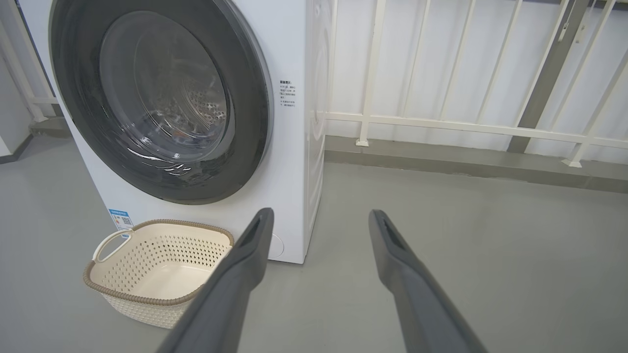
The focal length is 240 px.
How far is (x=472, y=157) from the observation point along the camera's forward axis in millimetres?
1219

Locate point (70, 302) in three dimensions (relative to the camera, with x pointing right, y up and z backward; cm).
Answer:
(-57.2, -30.1, -54.1)

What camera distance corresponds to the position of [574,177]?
3.438 ft

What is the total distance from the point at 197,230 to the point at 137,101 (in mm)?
335

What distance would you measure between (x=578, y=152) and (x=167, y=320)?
1.694 meters

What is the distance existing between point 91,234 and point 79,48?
0.595 meters

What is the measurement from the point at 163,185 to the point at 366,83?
979mm

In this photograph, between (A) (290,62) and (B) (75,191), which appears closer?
(A) (290,62)

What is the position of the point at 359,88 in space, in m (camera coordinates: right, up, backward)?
(0.232, 0.430, -1.188)

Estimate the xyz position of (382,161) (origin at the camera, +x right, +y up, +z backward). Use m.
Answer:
(0.363, 0.073, -1.261)

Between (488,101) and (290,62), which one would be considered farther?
(488,101)

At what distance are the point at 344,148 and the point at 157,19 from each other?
0.972 metres

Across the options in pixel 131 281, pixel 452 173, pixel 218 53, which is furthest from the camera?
pixel 452 173

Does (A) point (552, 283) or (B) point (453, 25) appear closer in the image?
(A) point (552, 283)

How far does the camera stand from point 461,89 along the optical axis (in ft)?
3.734

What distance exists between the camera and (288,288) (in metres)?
0.601

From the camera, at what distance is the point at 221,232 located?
0.593 meters

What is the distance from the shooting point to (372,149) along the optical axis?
126.9 cm

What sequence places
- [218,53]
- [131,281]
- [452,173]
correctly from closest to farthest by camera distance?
[218,53], [131,281], [452,173]

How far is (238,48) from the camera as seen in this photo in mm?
373

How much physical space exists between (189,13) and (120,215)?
0.579 meters

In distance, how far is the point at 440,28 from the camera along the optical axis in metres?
1.042

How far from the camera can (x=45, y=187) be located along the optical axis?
3.240ft
